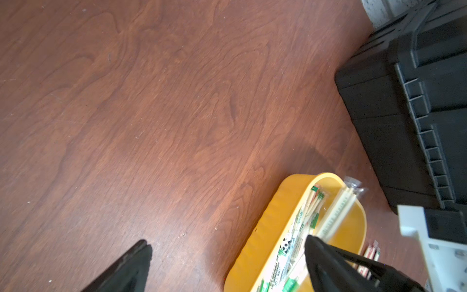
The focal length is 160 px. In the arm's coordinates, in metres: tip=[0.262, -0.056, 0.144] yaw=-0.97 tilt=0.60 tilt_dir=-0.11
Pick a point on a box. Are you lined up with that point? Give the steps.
Box: pixel (277, 202)
Spot straight below the gripper: (190, 186)
Error right in the image: about 0.123 m
Error up in the image: about -0.030 m
Image right, in the arm's axes = (cos(yaw), sin(yaw)) = (cos(-0.97), sin(-0.97)) = (0.565, -0.825)
Image up, in the arm's axes = (-sin(yaw), cos(yaw)) = (0.825, 0.565)
Move = error right * image right + error up * image up = 0.123 * (0.565, -0.825) + (-0.030) * (0.825, 0.565) = (0.045, -0.118) m
New position = tip + move = (0.262, -0.056) + (0.045, -0.118) = (0.307, -0.174) m
Length of the move = sqrt(0.045^2 + (-0.118)^2) = 0.126 m
Lined up (within 0.02 m)? 0.126 >= 0.02, so no
